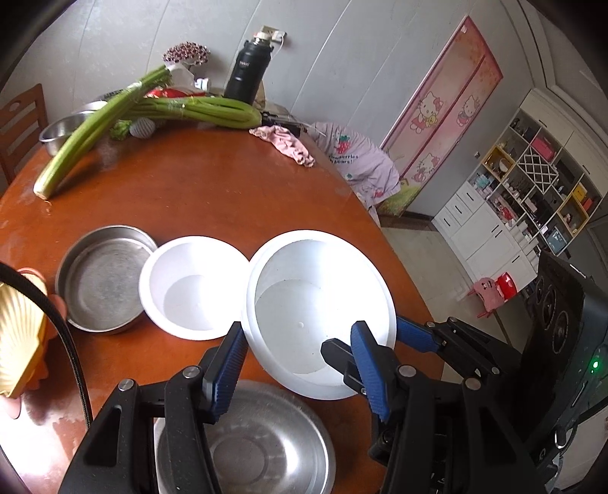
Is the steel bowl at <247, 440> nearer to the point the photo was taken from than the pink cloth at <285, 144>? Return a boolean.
true
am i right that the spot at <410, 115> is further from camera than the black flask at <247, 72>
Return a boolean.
true
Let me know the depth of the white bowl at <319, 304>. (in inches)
7.4 inches from the camera.
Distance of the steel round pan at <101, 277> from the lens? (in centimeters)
Estimated at 19.2 centimeters.
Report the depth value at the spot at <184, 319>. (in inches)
It's roughly 8.2 inches from the lens.
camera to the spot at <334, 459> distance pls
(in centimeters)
Somewhere near 14.3 centimeters.
